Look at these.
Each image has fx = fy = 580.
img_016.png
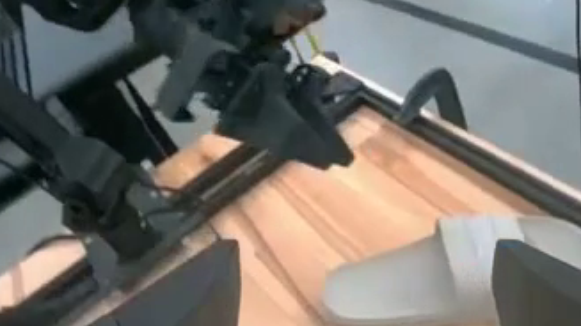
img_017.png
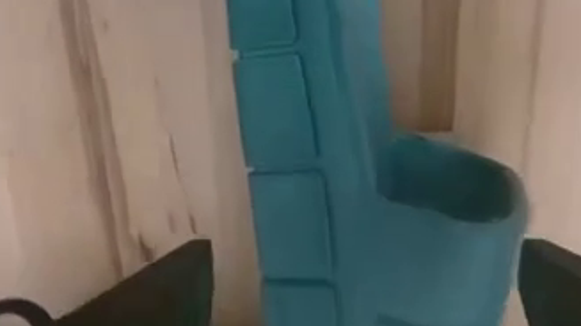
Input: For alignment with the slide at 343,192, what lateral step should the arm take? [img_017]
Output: left: 0.5 centimetres
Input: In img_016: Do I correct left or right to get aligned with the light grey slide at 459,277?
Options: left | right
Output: right
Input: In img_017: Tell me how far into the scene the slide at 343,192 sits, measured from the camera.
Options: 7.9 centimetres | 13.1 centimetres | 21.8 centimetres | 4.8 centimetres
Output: 13.1 centimetres
